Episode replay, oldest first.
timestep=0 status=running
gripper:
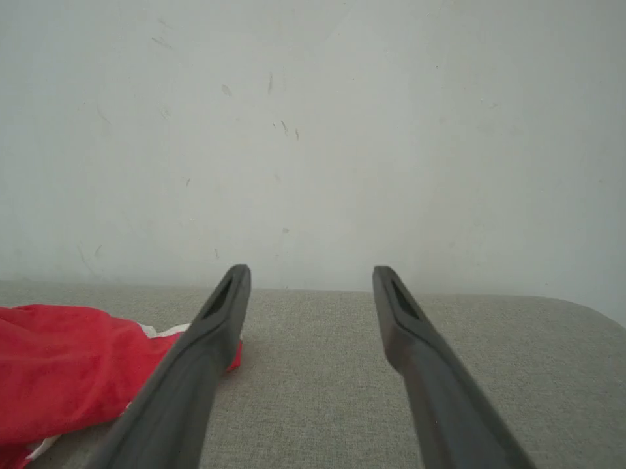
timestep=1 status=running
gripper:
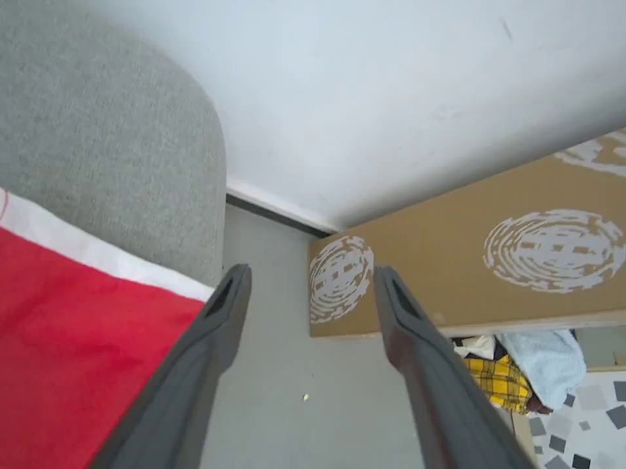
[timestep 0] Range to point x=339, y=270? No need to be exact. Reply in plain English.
Estimated at 56 cm.
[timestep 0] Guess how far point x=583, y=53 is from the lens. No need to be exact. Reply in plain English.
Roughly 40 cm from the viewpoint.
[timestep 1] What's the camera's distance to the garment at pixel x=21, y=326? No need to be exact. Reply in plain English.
Depth: 14 cm.
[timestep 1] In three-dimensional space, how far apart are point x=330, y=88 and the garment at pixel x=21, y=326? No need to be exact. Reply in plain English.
Around 43 cm.
